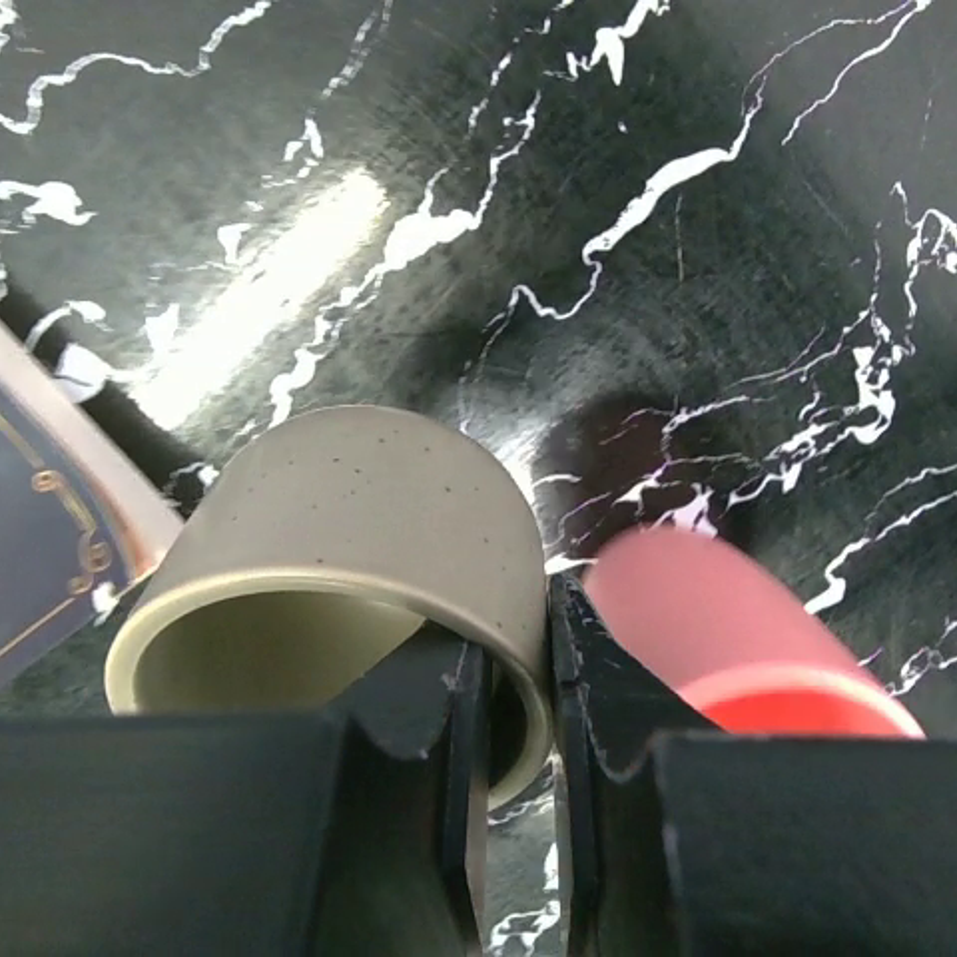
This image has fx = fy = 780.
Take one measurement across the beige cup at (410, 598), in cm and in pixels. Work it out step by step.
Real size: about 5.4 cm
Endpoints: (176, 541), (546, 632)
Size in pixels = sqrt((546 - 176)^2 + (632 - 541)^2) = 381 px
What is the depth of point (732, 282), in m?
0.228
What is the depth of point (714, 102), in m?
0.211
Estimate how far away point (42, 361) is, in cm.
22.4
